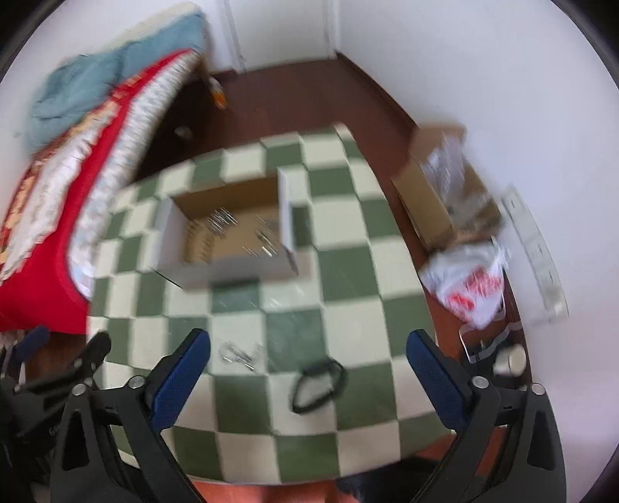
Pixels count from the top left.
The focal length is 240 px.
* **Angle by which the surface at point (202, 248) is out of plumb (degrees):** 89°
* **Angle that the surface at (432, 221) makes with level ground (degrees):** 69°
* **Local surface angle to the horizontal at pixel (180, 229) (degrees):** 86°
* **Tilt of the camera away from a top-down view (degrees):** 26°
